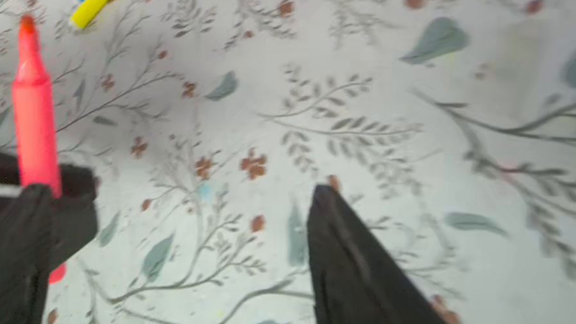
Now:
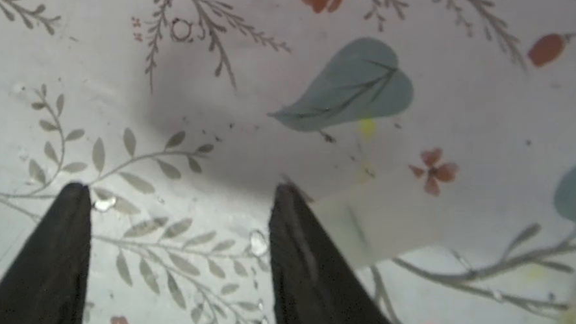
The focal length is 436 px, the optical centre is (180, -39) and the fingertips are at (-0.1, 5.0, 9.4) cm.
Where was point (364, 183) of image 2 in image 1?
[452, 85]
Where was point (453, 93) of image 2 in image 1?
[490, 34]
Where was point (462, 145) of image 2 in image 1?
[500, 58]
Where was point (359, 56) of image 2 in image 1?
[438, 25]
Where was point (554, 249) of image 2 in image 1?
[571, 106]
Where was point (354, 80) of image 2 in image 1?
[438, 36]
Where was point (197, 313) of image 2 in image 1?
[373, 168]
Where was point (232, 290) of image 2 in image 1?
[391, 152]
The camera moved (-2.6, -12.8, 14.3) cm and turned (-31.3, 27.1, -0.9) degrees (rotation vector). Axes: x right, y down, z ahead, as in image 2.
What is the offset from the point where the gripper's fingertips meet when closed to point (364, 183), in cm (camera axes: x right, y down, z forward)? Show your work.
Same point in image 1: (452, 85)
Lens distortion: small
Without the rotation = (452, 85) rotated by (31.3, -27.1, 0.9) degrees = (213, -162)
Shift in y = -162 − 183 = -345 px
Pixels from centre = -162 − (-39) = -123 px
Depth = (focal length × move down − pixels from centre × move ahead) / shift = (436 × (-12.8) − (-123) × 14.3) / (-345) = (-5580.8 − (-1758.9)) / (-345) = -3821.9 / (-345) = 11.1 cm
Right of the camera ≈ 4.7 cm
Down from the camera ≈ 5.3 cm
Offset = (right, down, depth) − fingertips = (4.7, 5.3, 11.1) − (-0.1, 5.0, 9.4) = (4.8, 0.3, 1.7) cm
Between the fingers? maybe
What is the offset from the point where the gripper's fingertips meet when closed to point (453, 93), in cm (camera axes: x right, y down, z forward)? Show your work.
Same point in image 1: (490, 34)
Lens distortion: small
Without the rotation = (490, 34) rotated by (31.3, -27.1, 0.9) degrees = (250, -206)
Shift in y = -206 − 93 = -299 px
Pixels from centre = -206 − (-39) = -167 px
Depth = (focal length × move down − pixels from centre × move ahead) / shift = (436 × (-12.8) − (-167) × 14.3) / (-299) = (-5580.8 − (-2388.1)) / (-299) = -3192.7 / (-299) = 10.7 cm
Right of the camera = (x − centre x) × depth / focal length = (453 − 180) × 10.7 / 436 = 6.7 cm
Down from the camera = (y − centre y) × depth / focal length = (93 − (-39)) × 10.7 / 436 = 3.2 cm
Offset = (right, down, depth) − fingertips = (6.7, 3.2, 10.7) − (-0.1, 5.0, 9.4) = (6.8, -1.8, 1.3) cm
Between the fingers? no
